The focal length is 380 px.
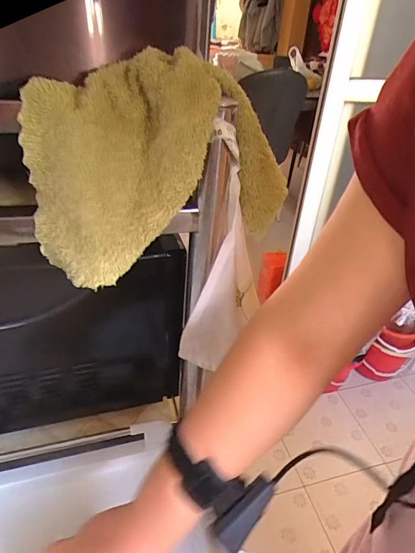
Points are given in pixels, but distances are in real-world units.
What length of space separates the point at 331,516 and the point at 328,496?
0.052 m

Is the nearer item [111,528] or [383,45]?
[111,528]

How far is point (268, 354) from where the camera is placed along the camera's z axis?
299 millimetres

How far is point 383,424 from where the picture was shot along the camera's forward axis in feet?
4.641

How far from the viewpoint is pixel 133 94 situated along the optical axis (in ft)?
0.826

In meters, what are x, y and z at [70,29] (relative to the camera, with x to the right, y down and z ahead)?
(-0.135, -0.243, 0.370)

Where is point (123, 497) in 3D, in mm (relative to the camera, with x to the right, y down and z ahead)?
(-109, 287, 489)

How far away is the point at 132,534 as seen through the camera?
12.49 inches

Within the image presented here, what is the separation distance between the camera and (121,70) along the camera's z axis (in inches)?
10.01

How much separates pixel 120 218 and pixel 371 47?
116.8 centimetres

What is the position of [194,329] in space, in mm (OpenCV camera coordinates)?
(-14, 55, 394)

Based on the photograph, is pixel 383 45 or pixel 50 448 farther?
pixel 383 45

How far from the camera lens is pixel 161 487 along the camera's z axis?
0.323m

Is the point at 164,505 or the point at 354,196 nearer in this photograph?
the point at 354,196

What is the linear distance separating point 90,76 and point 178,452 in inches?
11.64

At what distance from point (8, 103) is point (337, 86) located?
107.1cm

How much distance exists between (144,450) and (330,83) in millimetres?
1058

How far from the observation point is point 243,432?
1.028 feet

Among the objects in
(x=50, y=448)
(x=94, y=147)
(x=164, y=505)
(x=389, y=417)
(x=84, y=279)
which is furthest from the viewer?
(x=389, y=417)

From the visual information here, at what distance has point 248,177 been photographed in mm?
319

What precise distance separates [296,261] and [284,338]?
1.192 metres

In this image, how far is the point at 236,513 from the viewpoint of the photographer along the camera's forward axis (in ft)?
1.081

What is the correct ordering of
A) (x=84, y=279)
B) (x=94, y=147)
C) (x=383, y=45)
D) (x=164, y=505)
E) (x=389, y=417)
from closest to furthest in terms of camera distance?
1. (x=94, y=147)
2. (x=84, y=279)
3. (x=164, y=505)
4. (x=383, y=45)
5. (x=389, y=417)
